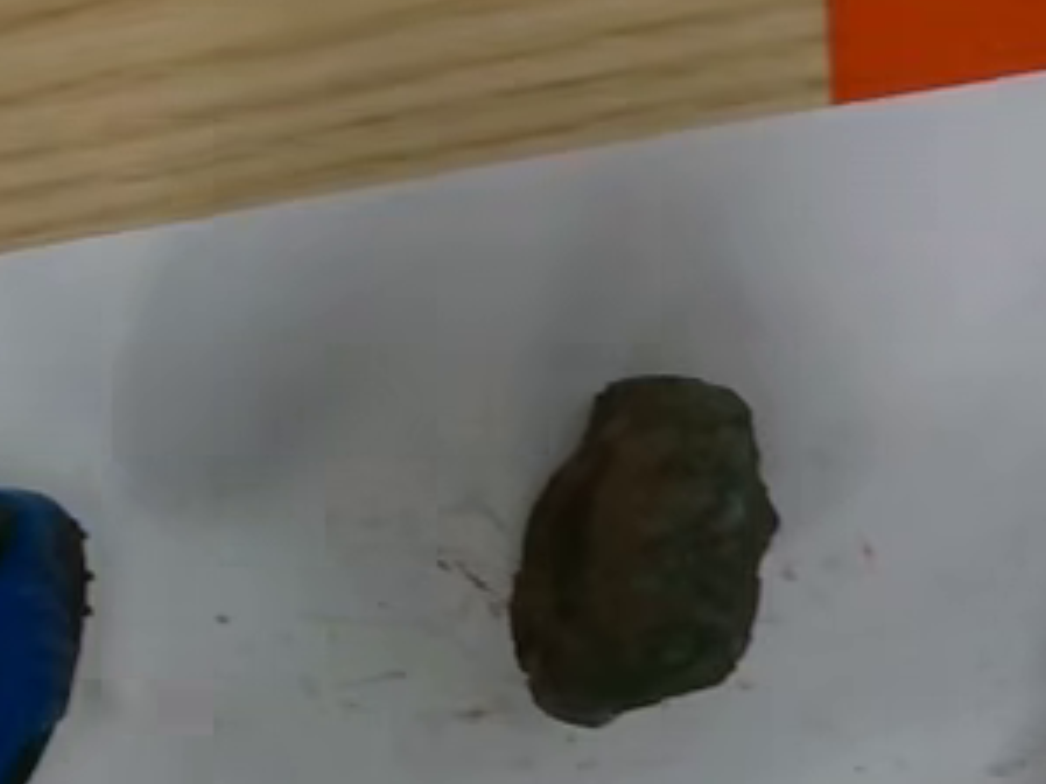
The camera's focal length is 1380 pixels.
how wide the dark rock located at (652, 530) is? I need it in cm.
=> Roughly 2.0 centimetres.
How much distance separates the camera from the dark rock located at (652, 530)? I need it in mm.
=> Roughly 106 millimetres.
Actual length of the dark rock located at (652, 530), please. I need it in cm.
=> Roughly 3.0 centimetres.
